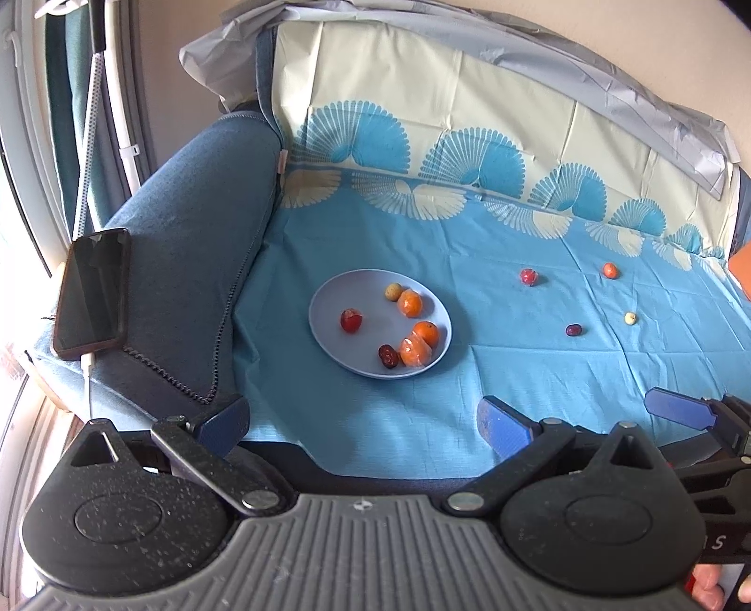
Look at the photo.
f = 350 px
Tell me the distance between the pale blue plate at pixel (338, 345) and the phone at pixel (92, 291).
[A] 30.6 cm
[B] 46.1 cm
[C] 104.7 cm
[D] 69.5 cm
A
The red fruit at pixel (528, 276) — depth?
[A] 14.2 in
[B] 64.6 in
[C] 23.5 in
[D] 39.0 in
C
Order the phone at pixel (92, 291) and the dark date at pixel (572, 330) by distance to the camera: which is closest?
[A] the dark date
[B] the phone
B
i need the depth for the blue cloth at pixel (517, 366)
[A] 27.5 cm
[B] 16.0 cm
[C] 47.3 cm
C
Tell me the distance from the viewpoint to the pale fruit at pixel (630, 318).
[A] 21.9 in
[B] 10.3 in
A
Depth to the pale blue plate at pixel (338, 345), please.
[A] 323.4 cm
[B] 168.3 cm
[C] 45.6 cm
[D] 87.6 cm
C
